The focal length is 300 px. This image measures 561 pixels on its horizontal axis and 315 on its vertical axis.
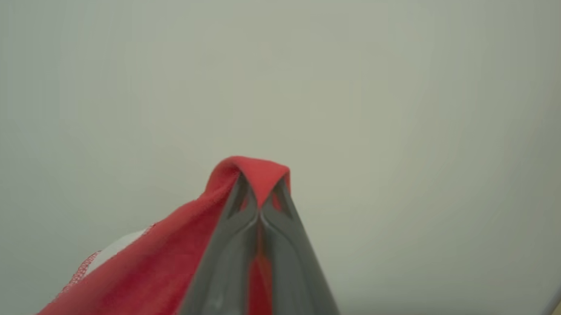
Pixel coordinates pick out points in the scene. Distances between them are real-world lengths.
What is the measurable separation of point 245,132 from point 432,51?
0.354m

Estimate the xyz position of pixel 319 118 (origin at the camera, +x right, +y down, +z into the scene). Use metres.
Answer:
(0.068, -0.071, 0.545)

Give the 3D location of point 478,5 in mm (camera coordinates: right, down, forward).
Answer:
(329, -253, 502)

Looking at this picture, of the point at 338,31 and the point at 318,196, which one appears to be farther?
the point at 318,196

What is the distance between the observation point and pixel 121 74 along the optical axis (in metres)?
0.476

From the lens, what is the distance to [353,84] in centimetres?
53.1

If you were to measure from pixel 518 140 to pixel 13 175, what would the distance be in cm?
95.3

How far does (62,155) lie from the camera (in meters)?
0.494

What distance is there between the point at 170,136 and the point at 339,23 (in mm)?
344

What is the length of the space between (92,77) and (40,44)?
0.282 feet

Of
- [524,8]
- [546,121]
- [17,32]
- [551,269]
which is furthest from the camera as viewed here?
[551,269]

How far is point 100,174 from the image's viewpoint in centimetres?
51.4

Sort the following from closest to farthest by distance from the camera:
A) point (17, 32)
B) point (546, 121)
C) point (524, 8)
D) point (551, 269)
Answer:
point (17, 32) < point (524, 8) < point (546, 121) < point (551, 269)

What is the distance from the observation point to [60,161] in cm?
49.6

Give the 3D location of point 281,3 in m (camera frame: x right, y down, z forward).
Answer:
(-0.001, -0.246, 0.483)

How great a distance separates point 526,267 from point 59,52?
1.100 meters

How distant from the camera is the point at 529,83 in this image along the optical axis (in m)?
0.562

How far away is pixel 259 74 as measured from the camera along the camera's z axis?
51.0cm

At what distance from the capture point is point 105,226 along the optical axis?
0.541 metres

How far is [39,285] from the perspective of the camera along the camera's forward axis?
54.9 centimetres

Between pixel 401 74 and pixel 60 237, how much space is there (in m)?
0.690

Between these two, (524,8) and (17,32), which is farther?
(524,8)
